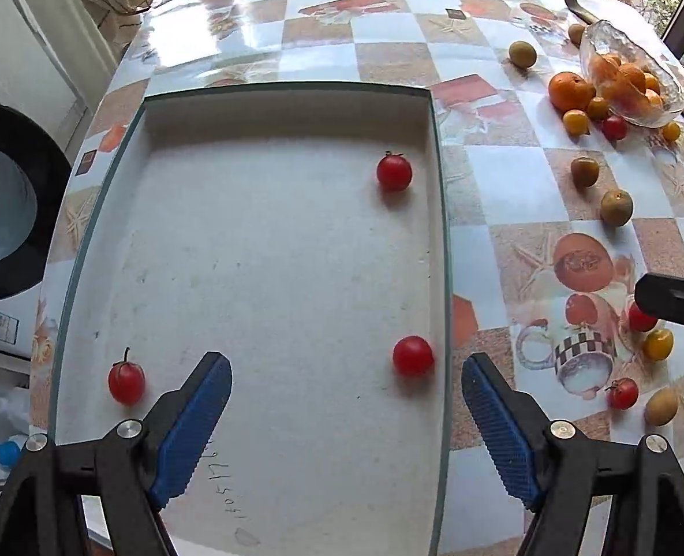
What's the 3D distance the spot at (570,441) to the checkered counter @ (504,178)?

Just about 0.196 metres.

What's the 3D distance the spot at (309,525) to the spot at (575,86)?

Just about 0.356 metres.

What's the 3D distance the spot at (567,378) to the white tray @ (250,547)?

Just about 0.202 metres.

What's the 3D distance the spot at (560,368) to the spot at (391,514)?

Just about 0.125 metres.

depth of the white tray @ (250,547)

I'd estimate 0.147 metres.

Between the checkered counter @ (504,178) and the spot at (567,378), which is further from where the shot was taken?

The checkered counter @ (504,178), by depth.

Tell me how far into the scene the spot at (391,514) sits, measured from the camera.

Close to 0.153 metres.

